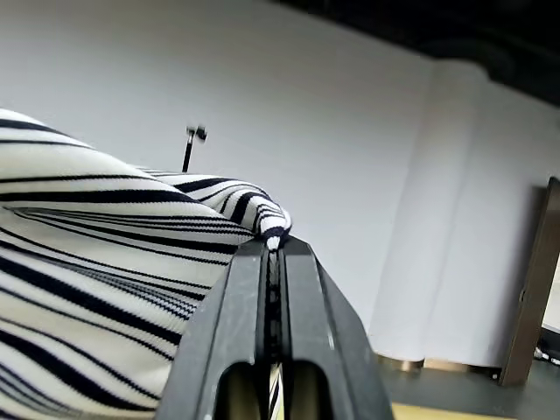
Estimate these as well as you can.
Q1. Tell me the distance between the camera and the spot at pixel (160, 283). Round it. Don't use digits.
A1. ten centimetres

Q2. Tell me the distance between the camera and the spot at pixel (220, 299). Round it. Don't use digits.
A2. six centimetres

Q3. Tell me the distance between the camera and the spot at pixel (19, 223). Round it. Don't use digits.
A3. ten centimetres

